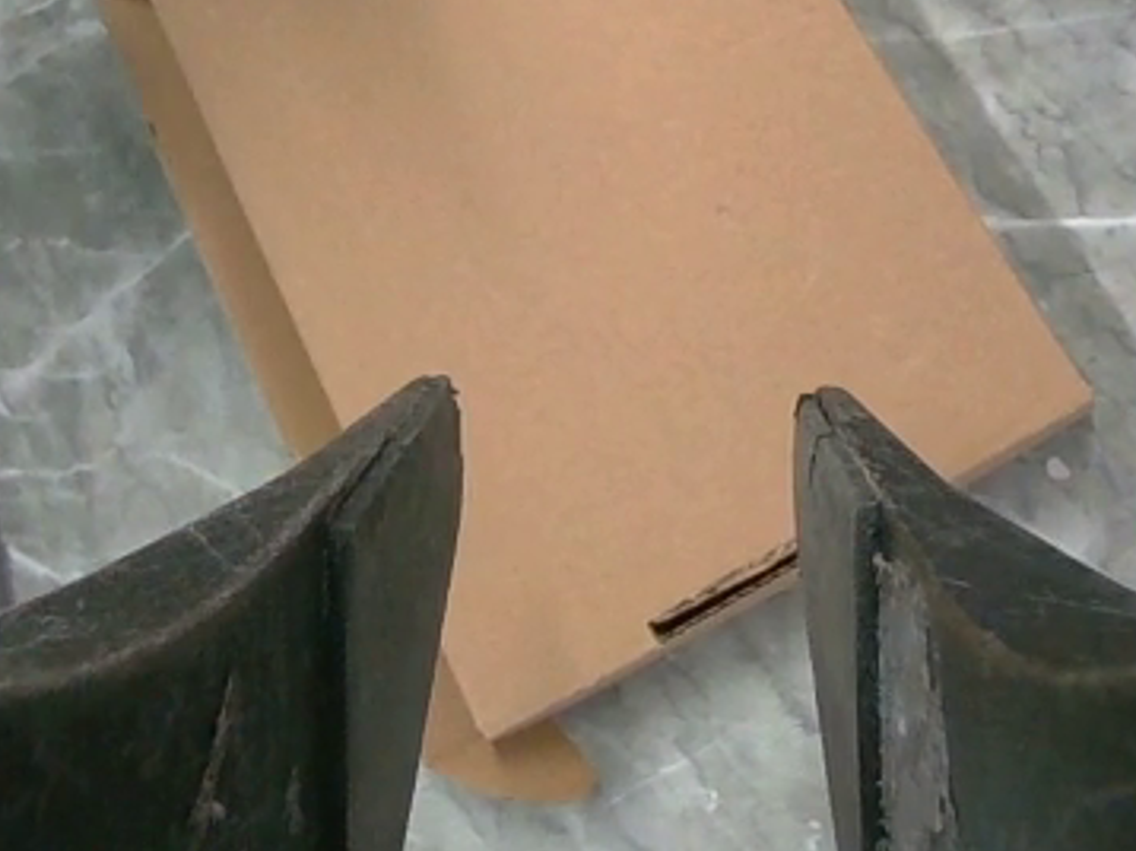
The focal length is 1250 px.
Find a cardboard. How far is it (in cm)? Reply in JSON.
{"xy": [518, 106], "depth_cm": 25.3}
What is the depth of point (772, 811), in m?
0.250
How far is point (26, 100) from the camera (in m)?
0.337
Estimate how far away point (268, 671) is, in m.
0.084
